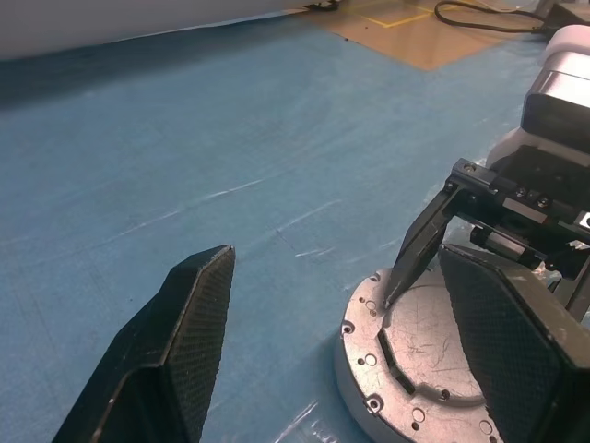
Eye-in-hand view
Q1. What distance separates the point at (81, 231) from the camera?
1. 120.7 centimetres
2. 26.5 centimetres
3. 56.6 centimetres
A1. 2. 26.5 centimetres

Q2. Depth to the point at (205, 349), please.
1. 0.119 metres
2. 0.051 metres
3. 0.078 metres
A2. 3. 0.078 metres

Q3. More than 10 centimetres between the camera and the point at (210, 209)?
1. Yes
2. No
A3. 1. Yes

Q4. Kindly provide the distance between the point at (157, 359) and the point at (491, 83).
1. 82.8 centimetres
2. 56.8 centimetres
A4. 2. 56.8 centimetres

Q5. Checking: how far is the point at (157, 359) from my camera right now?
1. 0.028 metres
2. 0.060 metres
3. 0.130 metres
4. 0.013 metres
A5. 2. 0.060 metres

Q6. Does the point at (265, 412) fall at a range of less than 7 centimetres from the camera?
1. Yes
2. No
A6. 2. No

